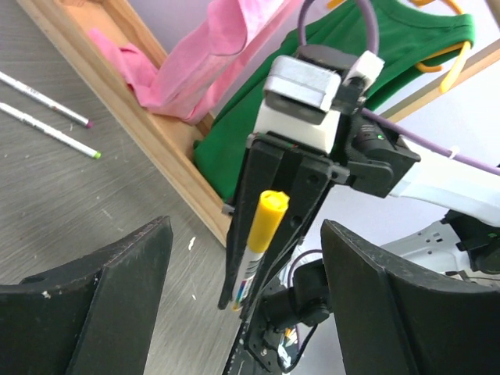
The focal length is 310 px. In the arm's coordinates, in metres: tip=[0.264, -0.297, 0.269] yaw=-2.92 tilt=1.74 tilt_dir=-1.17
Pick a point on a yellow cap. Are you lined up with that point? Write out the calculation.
Yellow cap: at (273, 202)
Going straight down, the gripper lands at: (245, 223)
Error right in the picture ≈ -0.007 m, ignoring height (the point only appears right of the landing spot because of the viewpoint)
Error up in the picture ≈ -0.010 m, ignoring height (the point only appears above the landing spot because of the viewpoint)
Picture right, in the arm's axes = (cos(yaw), sin(yaw)) = (cos(-2.92), sin(-2.92)) = (-0.976, -0.220)
Picture up, in the arm's axes = (-sin(yaw), cos(yaw)) = (0.220, -0.976)
Move = error right · picture right + error up · picture up = -0.007 · (-0.976, -0.220) + (-0.010) · (0.220, -0.976) = (0.005, 0.011) m
New position = tip + move = (0.264, -0.297) + (0.005, 0.011) = (0.269, -0.286) m
Distance to move = √(0.005² + 0.011²) = 0.012 m
Lined up (within 0.02 m)? 0.012 < 0.02, so yes
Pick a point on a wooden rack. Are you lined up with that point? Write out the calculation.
Wooden rack: at (164, 137)
Going straight down, the gripper lands at: (245, 223)
Error right in the picture ≈ 0.007 m, ignoring height (the point only appears left of the landing spot because of the viewpoint)
Error up in the picture ≈ 0.349 m
Picture right, in the arm's axes = (cos(yaw), sin(yaw)) = (cos(-2.92), sin(-2.92)) = (-0.976, -0.220)
Picture up, in the arm's axes = (-sin(yaw), cos(yaw)) = (0.220, -0.976)
Move = error right · picture right + error up · picture up = 0.007 · (-0.976, -0.220) + 0.349 · (0.220, -0.976) = (0.070, -0.342) m
New position = tip + move = (0.264, -0.297) + (0.070, -0.342) = (0.334, -0.639) m
Distance to move = √(0.070² + (-0.342)²) = 0.349 m
Lined up (within 0.02 m)? 0.349 ≥ 0.02, so no
